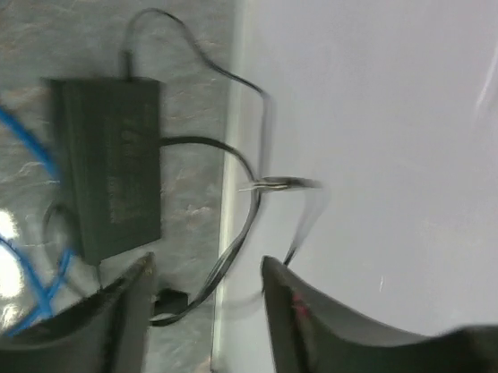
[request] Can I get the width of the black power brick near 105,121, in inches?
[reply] 2.6 inches.
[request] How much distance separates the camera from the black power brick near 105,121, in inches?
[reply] 8.7 inches.
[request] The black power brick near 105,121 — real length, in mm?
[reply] 119 millimetres.
